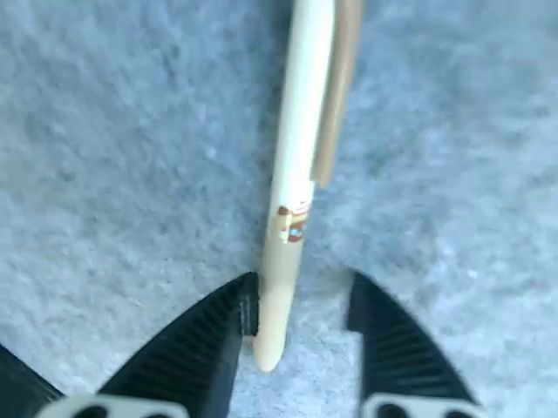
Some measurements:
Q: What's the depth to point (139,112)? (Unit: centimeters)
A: 10.0 cm or so.
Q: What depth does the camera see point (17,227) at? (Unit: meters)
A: The depth is 0.125 m.
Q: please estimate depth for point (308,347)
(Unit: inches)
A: I'd estimate 5.8 in.
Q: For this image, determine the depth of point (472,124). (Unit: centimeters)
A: Depth: 9.4 cm.
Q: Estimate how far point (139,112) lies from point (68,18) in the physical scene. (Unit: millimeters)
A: ~25 mm
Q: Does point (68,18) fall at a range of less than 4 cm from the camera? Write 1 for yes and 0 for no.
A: 0
